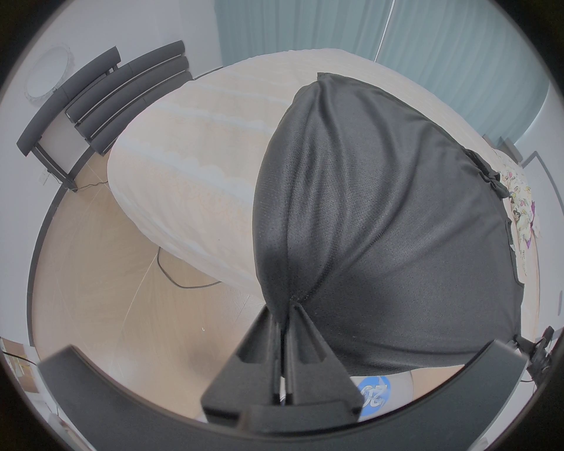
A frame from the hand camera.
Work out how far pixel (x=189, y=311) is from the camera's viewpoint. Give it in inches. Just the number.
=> 17.0
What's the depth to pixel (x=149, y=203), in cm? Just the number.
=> 12.2
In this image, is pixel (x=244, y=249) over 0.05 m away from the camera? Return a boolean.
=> true
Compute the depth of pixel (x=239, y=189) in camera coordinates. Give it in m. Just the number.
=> 0.111
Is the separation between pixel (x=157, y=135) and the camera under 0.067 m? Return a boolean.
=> false
